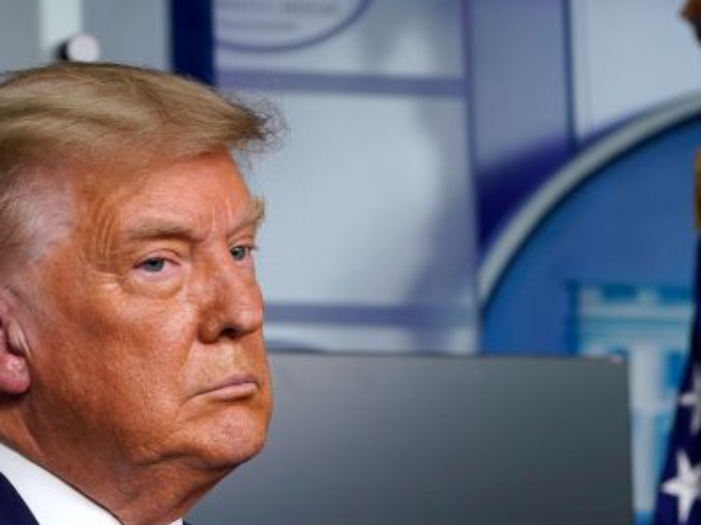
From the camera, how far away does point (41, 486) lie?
215 cm

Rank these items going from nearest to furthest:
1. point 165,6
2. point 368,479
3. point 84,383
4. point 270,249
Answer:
point 84,383
point 368,479
point 165,6
point 270,249

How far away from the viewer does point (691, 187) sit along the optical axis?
17.0ft

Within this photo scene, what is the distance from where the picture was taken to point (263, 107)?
7.88 feet

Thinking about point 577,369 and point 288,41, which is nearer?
point 577,369

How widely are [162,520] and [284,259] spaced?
9.13 feet

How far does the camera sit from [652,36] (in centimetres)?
530

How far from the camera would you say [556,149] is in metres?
5.22

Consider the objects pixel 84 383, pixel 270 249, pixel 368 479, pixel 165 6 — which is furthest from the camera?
pixel 270 249

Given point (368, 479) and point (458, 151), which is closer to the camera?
point (368, 479)

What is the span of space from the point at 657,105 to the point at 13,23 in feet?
5.79

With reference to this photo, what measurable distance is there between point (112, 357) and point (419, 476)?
137 centimetres

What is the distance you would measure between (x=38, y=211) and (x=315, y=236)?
2.85 metres

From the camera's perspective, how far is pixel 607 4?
17.3ft

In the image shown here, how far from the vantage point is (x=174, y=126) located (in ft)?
7.08

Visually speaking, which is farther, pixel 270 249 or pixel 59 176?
pixel 270 249

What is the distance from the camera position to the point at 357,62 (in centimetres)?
507

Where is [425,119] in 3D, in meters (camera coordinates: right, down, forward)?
(0.15, -0.30, 5.05)

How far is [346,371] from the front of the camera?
3411mm

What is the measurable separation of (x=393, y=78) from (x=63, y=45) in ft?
4.01

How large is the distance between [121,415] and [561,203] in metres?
3.07

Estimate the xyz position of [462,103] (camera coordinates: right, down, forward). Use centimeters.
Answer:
(23, -33, 508)

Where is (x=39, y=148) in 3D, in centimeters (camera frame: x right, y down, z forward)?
(-28, -10, 215)
